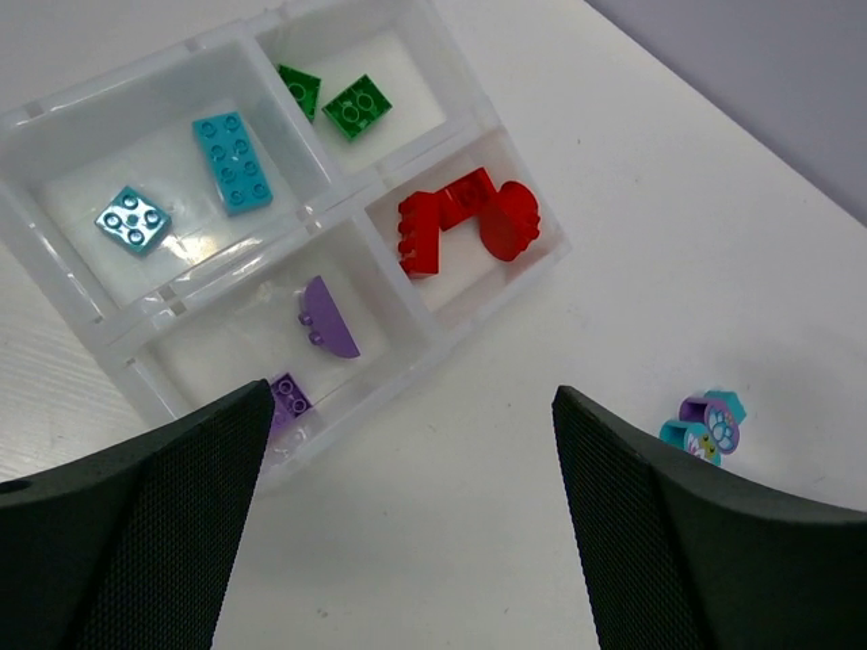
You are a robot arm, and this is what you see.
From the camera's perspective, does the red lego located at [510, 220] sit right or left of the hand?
right

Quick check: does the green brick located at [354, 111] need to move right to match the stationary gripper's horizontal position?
yes

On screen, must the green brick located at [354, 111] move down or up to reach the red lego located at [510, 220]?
down

